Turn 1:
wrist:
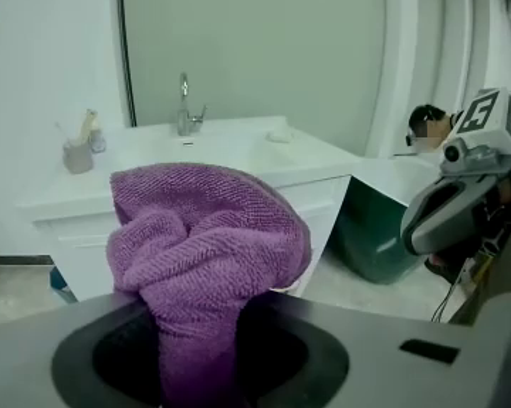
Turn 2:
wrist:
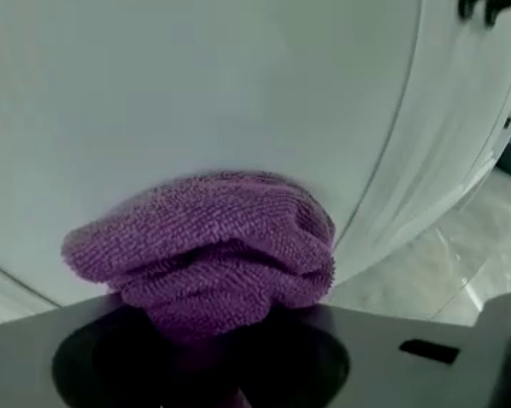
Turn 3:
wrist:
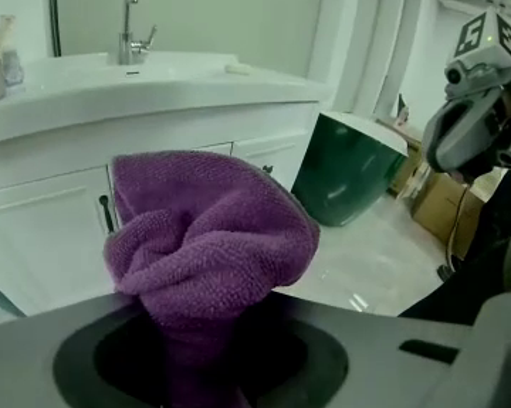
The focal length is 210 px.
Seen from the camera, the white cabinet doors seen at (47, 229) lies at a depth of twenty-nine centimetres.
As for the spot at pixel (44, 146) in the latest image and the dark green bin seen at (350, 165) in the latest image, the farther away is the dark green bin seen at (350, 165) in the latest image.
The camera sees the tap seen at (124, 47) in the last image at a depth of forty-eight centimetres.
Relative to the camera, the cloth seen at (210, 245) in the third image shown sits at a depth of seven centimetres.
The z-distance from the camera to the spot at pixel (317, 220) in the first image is seventy-nine centimetres.
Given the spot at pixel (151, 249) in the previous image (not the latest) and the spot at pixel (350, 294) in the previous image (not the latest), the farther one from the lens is the spot at pixel (350, 294) in the previous image (not the latest).
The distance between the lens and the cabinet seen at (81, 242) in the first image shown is forty-six centimetres.
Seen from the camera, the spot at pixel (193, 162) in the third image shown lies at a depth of eight centimetres.
